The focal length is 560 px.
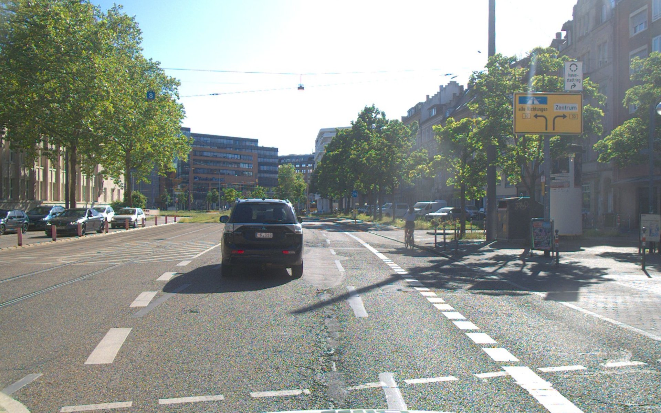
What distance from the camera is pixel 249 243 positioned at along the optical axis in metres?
11.0

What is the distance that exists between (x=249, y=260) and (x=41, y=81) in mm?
27676

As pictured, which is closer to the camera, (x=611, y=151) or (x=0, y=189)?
(x=611, y=151)

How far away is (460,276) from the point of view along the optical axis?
13.1m

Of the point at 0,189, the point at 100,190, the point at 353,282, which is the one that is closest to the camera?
the point at 353,282

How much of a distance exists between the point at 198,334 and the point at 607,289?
324 inches

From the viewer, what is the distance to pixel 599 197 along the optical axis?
46.5 meters

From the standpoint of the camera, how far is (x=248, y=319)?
7.61 metres

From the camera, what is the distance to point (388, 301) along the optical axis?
30.2 feet

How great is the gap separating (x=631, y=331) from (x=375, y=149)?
41.6 meters

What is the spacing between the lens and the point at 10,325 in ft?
23.9

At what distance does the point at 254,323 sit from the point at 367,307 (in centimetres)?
195

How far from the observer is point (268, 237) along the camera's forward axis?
36.5 ft

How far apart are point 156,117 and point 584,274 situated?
38.3 m

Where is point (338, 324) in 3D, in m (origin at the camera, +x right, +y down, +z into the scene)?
(0.03, 1.52, 7.31)

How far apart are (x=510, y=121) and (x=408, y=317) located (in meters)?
15.5

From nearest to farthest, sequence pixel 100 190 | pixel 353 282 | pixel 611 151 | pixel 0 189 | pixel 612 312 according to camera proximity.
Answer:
pixel 612 312
pixel 353 282
pixel 611 151
pixel 0 189
pixel 100 190

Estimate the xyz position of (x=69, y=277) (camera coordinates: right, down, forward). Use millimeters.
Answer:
(-5936, 1579, 12380)

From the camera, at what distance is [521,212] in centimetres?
2278

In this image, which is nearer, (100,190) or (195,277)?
(195,277)

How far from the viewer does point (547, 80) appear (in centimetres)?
2061

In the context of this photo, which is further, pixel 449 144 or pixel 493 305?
pixel 449 144

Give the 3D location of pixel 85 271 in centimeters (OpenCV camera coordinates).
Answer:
(-609, 157, 1354)
